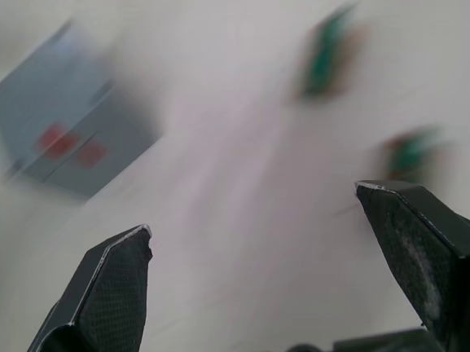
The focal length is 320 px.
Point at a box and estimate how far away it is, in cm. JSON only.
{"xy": [68, 121], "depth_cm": 16.2}
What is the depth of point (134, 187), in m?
0.200
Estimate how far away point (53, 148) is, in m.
0.161
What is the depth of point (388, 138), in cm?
17.3
